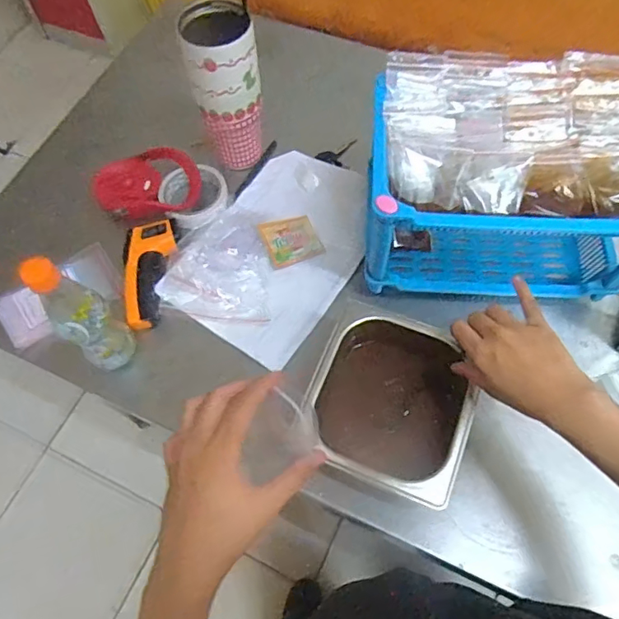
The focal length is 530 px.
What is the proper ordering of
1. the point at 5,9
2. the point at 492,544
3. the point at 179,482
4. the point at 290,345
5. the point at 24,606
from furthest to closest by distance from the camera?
the point at 5,9 → the point at 24,606 → the point at 290,345 → the point at 492,544 → the point at 179,482

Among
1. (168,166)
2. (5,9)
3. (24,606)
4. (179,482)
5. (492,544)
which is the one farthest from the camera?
(5,9)

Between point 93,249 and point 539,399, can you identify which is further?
point 93,249

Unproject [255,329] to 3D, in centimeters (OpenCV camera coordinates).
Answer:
(-6.9, 2.6, 67.9)

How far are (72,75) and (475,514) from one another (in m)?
2.192

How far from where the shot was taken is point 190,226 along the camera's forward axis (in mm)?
713

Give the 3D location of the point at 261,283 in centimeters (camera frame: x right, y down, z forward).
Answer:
(-6.4, -3.4, 70.1)

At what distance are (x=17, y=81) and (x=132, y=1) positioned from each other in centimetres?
54.0

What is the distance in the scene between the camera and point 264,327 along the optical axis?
680mm

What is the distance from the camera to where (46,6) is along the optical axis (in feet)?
6.326

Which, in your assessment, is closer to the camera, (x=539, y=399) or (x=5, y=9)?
(x=539, y=399)

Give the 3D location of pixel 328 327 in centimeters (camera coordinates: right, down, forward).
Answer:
(2.5, 2.3, 67.7)

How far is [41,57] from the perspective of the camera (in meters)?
2.011

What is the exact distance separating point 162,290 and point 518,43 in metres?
1.722

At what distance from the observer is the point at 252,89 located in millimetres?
675

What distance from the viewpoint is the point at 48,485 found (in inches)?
58.06

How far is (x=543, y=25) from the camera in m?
1.780

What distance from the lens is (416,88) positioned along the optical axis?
59.0cm

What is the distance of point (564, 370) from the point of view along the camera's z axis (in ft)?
1.420

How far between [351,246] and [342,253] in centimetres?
1.6

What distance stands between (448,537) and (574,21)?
1776mm
